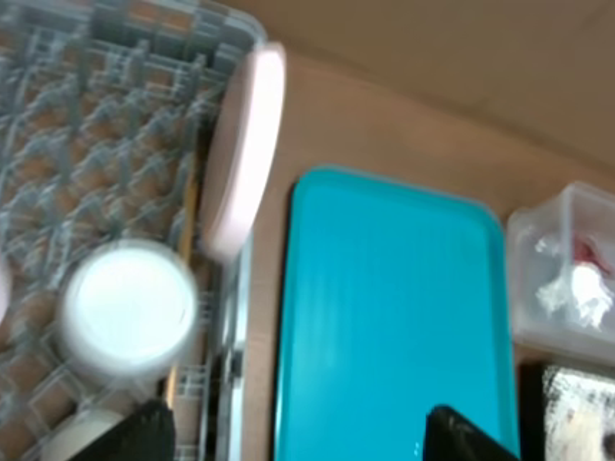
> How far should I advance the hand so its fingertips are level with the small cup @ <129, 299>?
Approximately 9.3 in
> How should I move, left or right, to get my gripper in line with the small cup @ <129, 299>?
Left
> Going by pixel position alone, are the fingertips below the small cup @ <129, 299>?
Yes
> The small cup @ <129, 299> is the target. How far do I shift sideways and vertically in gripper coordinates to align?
5.2 in to the left, 4.4 in down
